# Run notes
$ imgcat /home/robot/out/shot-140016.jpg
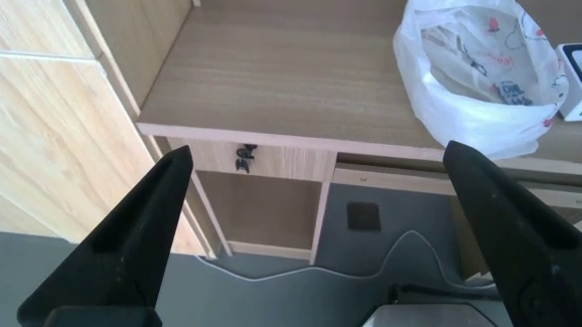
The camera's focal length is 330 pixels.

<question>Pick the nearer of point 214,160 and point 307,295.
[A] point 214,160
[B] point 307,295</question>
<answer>A</answer>
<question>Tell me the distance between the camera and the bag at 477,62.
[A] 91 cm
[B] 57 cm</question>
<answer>B</answer>
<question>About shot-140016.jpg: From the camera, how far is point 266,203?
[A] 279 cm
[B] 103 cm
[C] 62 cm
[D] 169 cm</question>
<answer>B</answer>
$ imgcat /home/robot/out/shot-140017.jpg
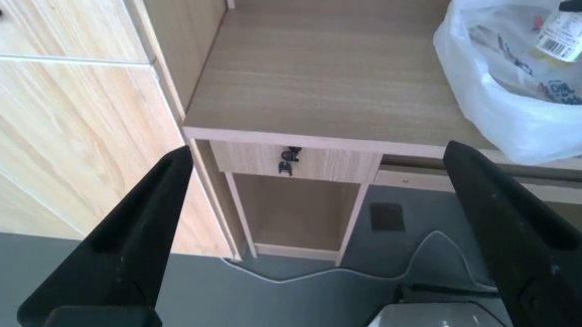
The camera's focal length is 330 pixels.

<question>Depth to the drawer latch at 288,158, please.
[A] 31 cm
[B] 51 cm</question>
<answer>B</answer>
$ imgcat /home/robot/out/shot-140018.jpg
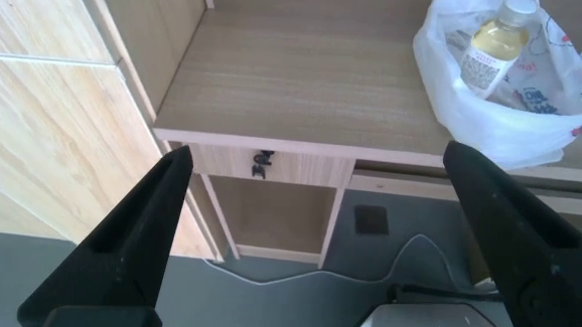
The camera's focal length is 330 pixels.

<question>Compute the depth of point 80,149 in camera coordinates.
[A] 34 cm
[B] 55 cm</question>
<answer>B</answer>
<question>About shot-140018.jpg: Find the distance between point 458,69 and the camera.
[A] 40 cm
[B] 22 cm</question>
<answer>A</answer>
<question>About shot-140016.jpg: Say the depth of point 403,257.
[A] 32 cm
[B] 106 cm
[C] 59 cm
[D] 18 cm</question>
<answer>B</answer>
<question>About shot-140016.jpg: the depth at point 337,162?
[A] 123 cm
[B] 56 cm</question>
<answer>B</answer>
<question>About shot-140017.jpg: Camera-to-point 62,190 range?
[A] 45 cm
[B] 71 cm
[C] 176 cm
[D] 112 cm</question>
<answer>B</answer>
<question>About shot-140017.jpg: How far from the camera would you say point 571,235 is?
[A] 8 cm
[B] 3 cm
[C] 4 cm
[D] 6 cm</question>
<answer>A</answer>
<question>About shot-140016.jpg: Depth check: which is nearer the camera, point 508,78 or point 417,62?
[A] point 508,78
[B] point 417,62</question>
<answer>B</answer>
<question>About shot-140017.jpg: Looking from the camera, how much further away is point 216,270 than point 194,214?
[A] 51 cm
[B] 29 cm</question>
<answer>B</answer>
